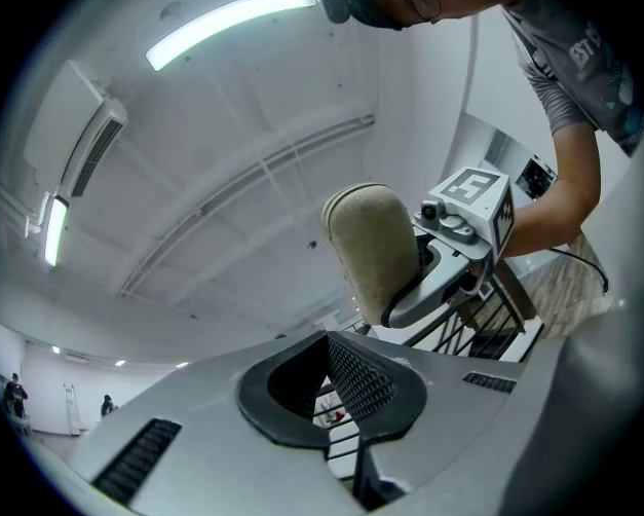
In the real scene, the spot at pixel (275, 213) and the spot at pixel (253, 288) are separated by 2.65 m, point to point.
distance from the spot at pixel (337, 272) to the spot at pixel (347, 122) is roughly 4.76 m
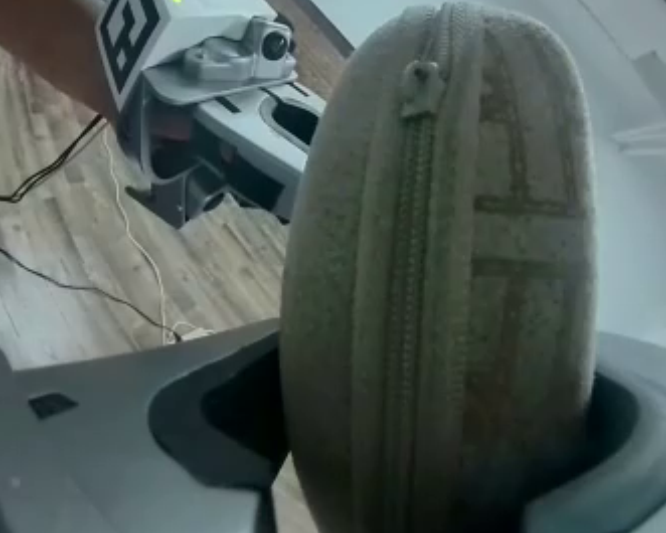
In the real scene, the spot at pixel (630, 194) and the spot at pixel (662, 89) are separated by 1.18 m, point to point.
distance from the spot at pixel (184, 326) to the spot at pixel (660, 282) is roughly 4.24 m
